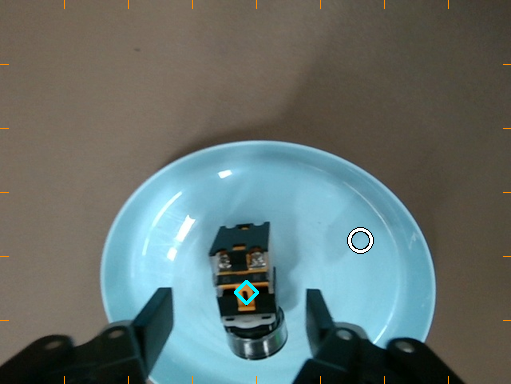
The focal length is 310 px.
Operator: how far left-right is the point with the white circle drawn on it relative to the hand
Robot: Maybe 6.6 cm to the right.
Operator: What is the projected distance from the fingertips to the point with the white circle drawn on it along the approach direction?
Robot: 0.8 cm ahead.
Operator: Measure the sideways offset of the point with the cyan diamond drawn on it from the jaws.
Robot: It's 0.5 cm to the right.
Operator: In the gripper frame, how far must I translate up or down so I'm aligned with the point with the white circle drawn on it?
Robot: It's 3.7 cm up.
